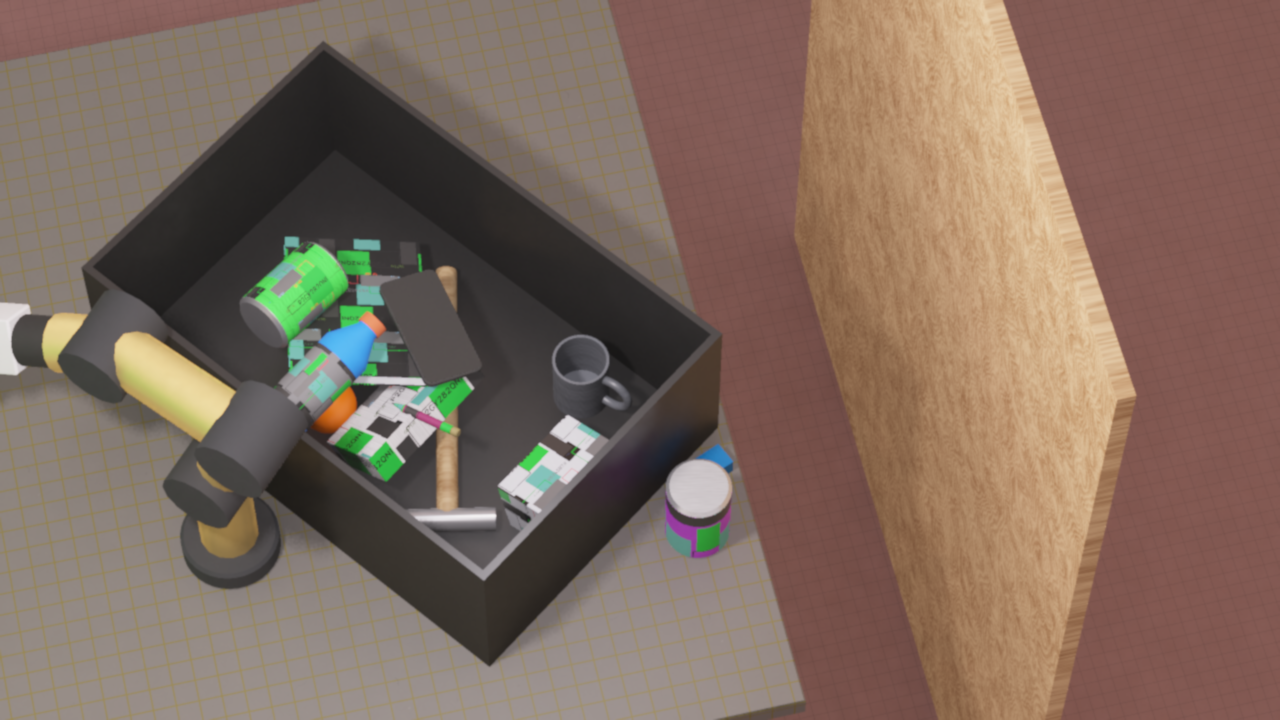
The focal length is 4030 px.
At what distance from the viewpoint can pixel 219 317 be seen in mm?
4728

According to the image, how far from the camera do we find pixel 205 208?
465.2 cm

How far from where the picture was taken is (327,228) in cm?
478.8

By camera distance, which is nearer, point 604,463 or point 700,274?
point 604,463

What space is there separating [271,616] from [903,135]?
95.5 centimetres

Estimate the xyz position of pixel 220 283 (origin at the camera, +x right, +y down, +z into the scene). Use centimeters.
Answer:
(-49.4, -9.0, 475.0)

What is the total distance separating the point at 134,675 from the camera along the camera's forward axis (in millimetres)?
4506

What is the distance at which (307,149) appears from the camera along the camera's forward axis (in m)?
4.778

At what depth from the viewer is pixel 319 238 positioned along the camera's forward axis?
4.712 meters

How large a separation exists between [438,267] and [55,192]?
47.2 cm

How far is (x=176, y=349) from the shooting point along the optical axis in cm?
448.1

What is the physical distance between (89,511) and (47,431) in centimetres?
11.7

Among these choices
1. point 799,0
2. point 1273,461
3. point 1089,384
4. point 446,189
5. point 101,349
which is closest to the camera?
point 1089,384

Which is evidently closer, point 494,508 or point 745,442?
point 494,508

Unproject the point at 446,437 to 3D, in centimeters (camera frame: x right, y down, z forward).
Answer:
(-22.2, 8.9, 462.2)

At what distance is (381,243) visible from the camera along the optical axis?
4.721 m

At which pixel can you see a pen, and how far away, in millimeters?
[428,419], 4544 millimeters

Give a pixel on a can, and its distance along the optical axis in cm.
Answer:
(698, 508), 448.8 cm

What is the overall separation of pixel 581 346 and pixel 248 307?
0.386 meters
